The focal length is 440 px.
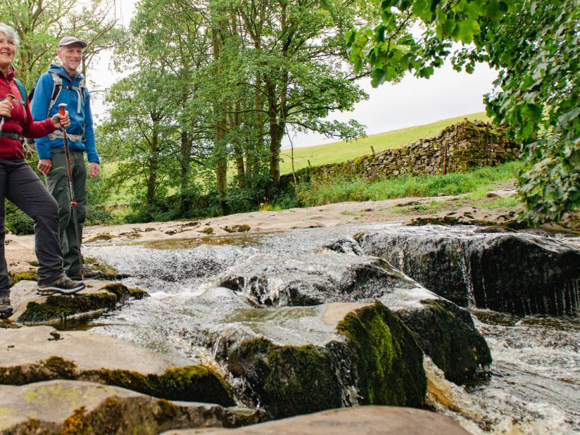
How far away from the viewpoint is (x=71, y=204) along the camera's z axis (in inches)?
187

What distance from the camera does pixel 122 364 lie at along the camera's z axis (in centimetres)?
240

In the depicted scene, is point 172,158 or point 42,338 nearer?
point 42,338

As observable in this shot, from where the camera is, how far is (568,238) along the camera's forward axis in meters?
7.72

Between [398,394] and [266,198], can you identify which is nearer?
[398,394]

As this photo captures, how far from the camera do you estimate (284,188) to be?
21608mm

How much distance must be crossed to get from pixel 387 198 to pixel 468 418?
1448 cm

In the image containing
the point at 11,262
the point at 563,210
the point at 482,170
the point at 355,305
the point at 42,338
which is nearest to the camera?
the point at 42,338

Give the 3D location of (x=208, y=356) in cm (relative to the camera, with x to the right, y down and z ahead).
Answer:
(-58, 99, 311)

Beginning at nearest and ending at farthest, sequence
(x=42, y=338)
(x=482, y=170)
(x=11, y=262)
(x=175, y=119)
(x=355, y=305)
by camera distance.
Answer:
(x=42, y=338)
(x=355, y=305)
(x=11, y=262)
(x=482, y=170)
(x=175, y=119)

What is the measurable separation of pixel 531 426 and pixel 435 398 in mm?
636

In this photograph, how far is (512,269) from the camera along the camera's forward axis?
6.58m

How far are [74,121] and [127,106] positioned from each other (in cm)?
2084

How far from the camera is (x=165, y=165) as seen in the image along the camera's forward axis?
24570 mm

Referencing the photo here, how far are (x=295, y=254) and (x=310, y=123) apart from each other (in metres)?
15.8

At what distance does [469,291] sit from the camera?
22.2 feet

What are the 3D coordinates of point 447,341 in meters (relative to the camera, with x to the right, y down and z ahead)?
(1.39, 1.10, 4.03)

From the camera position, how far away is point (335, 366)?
9.22 ft

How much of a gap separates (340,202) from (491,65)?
12.2m

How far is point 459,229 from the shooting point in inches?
330

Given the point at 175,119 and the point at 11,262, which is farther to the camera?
the point at 175,119

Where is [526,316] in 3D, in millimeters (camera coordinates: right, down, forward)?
(3217, 1350, 6270)

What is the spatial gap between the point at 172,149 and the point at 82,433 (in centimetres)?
2434
